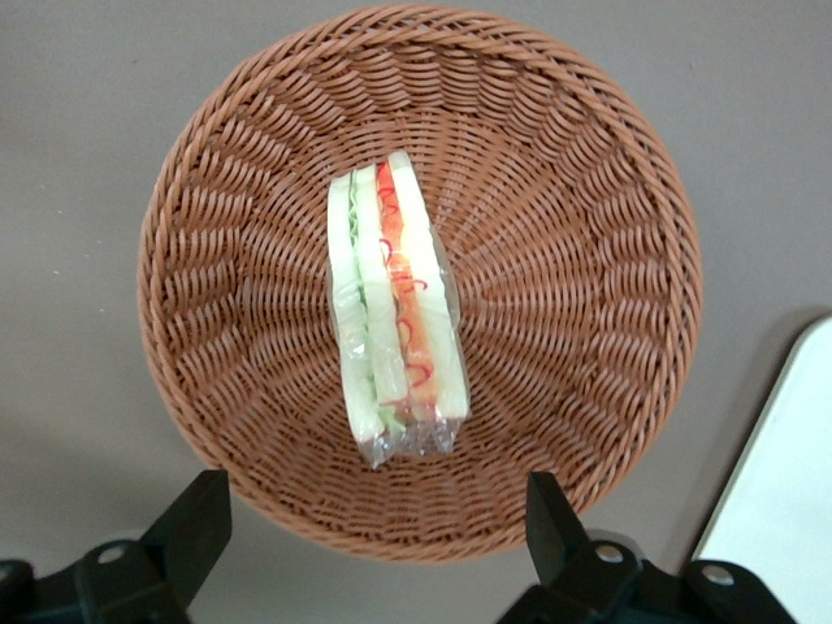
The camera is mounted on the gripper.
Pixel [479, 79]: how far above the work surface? Roughly 1.4 inches.
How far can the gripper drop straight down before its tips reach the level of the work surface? Roughly 6.4 inches.
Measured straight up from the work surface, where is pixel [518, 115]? Roughly 1.0 inches.
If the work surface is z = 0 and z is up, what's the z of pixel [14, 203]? Roughly 0.0 inches.
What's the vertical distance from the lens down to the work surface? Roughly 12.3 inches.
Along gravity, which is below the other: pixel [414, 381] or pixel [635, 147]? Pixel [635, 147].
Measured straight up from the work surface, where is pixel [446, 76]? Roughly 1.4 inches.
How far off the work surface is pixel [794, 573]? Roughly 0.0 inches.
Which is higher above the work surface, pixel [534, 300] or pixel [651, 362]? Pixel [651, 362].
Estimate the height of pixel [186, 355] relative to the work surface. Roughly 1.7 inches.
